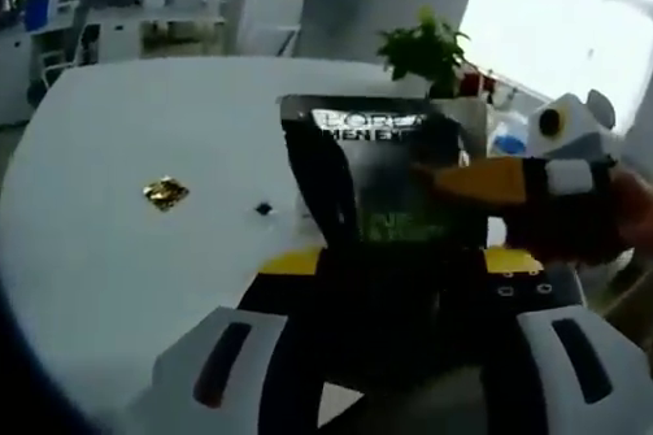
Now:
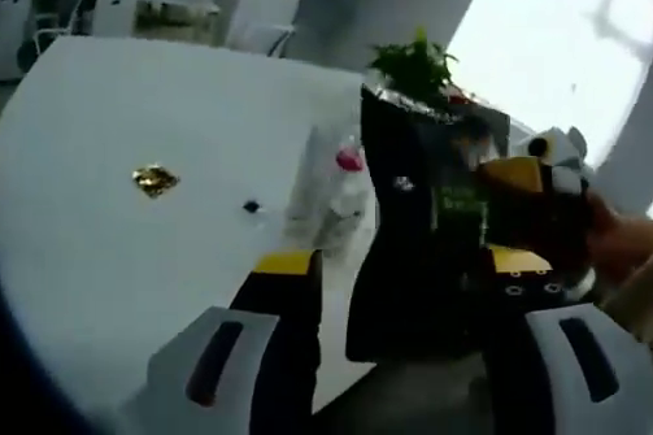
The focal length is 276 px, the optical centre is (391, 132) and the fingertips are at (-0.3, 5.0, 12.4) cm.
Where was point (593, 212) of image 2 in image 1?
[621, 191]
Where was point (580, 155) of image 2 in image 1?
[603, 125]
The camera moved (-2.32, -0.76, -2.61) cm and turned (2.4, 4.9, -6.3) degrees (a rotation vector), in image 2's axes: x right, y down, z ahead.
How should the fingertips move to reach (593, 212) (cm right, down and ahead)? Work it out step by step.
In image 1: (621, 191)
Lens distortion: too large to triangulate
Depth ≈ 21.6 cm
Right of the camera ≈ 20.6 cm
Down from the camera ≈ 8.1 cm
From the fingertips = (right, down, depth) − fingertips = (20.6, 8.1, 21.6) − (-0.3, 5.0, 12.4) = (20.9, 3.1, 9.2) cm
Between the fingers? no
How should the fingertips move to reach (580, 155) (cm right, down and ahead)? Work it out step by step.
In image 1: (603, 125)
Lens distortion: too large to triangulate
Depth ≈ 24.4 cm
Right of the camera ≈ 20.2 cm
Down from the camera ≈ 2.4 cm
From the fingertips = (right, down, depth) − fingertips = (20.2, 2.4, 24.4) − (-0.3, 5.0, 12.4) = (20.5, -2.6, 12.0) cm
Between the fingers? no
